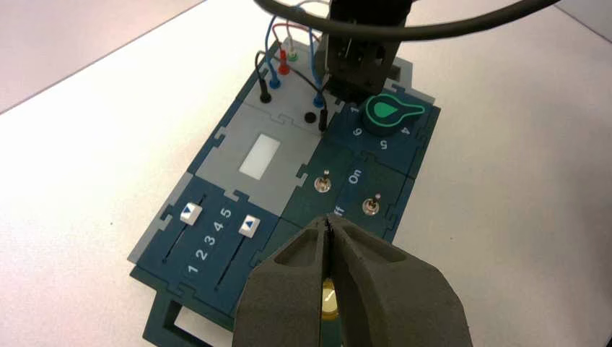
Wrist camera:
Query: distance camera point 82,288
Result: Looks like 35.9 cm.
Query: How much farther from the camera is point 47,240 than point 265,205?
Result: By about 6.3 cm.
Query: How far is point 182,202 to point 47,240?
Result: About 20.8 cm.
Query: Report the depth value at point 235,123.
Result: The depth is 34.6 cm.
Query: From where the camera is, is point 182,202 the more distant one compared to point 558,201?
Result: No
